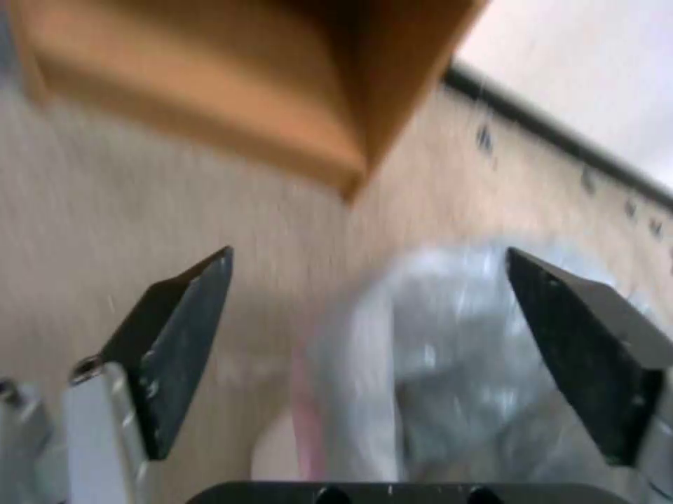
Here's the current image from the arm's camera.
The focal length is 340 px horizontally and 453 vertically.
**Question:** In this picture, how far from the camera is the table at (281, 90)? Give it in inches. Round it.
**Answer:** 17 in, roughly.

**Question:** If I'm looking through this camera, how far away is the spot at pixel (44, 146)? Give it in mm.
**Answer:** It's about 358 mm away.

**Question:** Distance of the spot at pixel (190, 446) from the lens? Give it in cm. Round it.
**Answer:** Looks like 32 cm.

